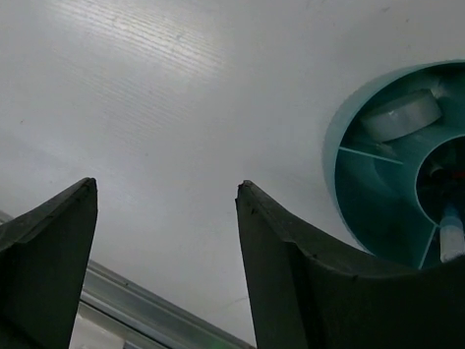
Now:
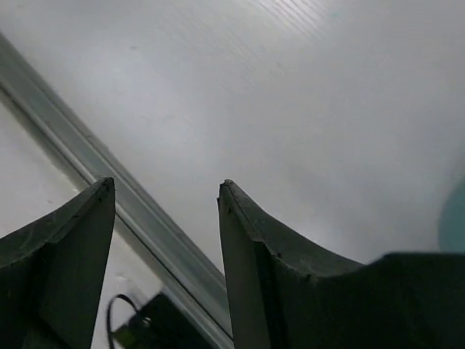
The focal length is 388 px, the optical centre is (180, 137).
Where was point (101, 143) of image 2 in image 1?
hidden
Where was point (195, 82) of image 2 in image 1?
[89, 132]
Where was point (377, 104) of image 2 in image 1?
[247, 96]
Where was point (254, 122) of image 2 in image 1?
[153, 149]
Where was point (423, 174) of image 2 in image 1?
[307, 141]
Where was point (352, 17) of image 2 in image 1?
[198, 32]
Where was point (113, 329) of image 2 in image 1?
out of view
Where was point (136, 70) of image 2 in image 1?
[33, 141]
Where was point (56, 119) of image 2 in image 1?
out of view
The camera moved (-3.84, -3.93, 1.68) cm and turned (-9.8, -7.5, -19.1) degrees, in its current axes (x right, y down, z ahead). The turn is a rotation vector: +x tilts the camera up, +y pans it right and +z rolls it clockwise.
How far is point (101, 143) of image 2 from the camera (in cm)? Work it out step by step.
In image 1: hidden, so can't triangulate
Depth by eye ≈ 44.2 cm
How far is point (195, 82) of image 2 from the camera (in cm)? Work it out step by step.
In image 1: (89, 132)
Lens distortion: small
With the camera's turn undone = (89, 132) rotated by (9.8, 7.5, 19.1) degrees = (157, 45)
Disparity in x = 157 - 195 = -38 px
Pixels from centre = 157 - 180 = -23 px
Depth = (focal length × move right - pixels from centre × move ahead) / disparity = (388 × (-3.84) - (-23) × 1.68) / (-38) = (-1489.92 - (-38.64)) / (-38) = -1451.28 / (-38) = 38.2 cm
